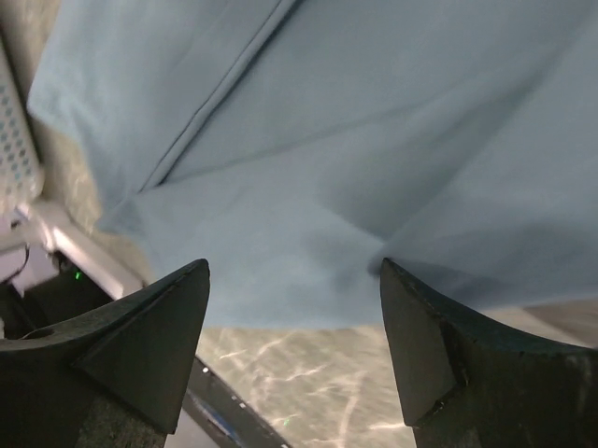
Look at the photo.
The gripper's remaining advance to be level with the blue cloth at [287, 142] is 0.064 meters.
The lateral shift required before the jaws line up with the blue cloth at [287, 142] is 0.005 meters left.
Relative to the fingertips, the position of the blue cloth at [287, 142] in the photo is higher.
